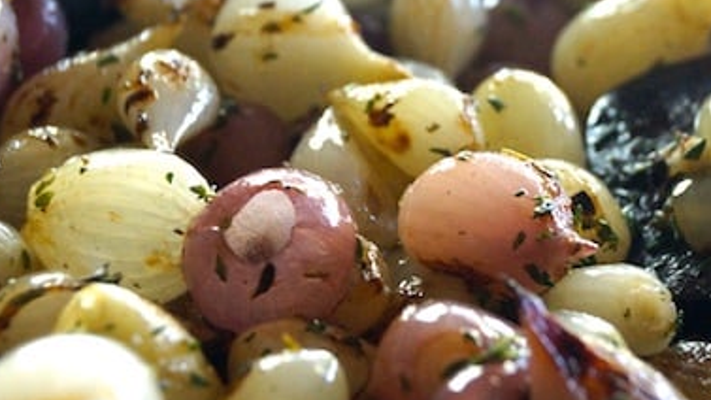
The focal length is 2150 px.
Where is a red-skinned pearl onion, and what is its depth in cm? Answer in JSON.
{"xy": [270, 250], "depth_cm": 28.7}
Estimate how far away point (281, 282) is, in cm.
28.8
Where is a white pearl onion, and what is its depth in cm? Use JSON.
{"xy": [291, 46], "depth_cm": 34.9}
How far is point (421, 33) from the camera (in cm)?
38.1
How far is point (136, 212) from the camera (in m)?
0.301
